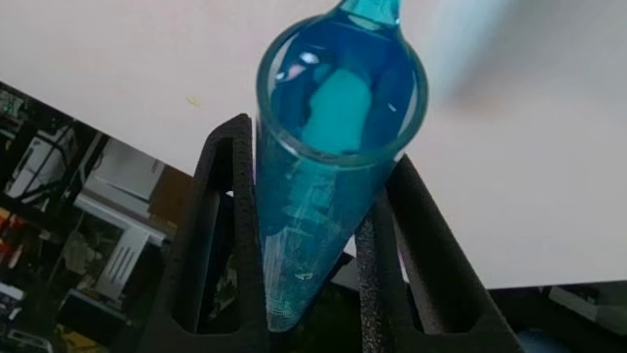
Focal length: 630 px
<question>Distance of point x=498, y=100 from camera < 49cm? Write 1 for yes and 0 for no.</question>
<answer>1</answer>
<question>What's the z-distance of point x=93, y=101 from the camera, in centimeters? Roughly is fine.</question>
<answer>40</answer>
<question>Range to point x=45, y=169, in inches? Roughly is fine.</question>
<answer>93</answer>
